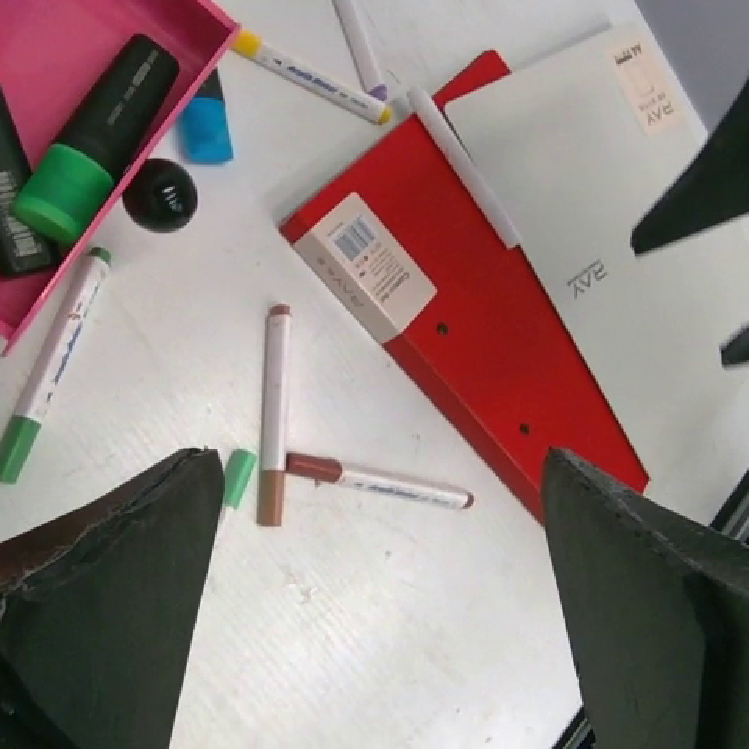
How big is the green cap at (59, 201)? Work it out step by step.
Physical span ≈ 3.5 cm
Edges: (39, 231), (89, 158)
Apparent span = √((89 - 39)² + (231 - 158)²) = 88 px
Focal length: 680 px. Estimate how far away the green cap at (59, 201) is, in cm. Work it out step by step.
Depth = focal length · physical span / apparent span = 680 · 3.5 / 88 = 27.0 cm
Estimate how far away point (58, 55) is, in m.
0.28
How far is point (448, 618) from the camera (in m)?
0.41
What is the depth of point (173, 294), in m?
0.36
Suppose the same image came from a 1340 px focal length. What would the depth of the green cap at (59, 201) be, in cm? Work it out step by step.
Depth = focal length · physical span / apparent span = 1340 · 3.5 / 88 = 53.3 cm
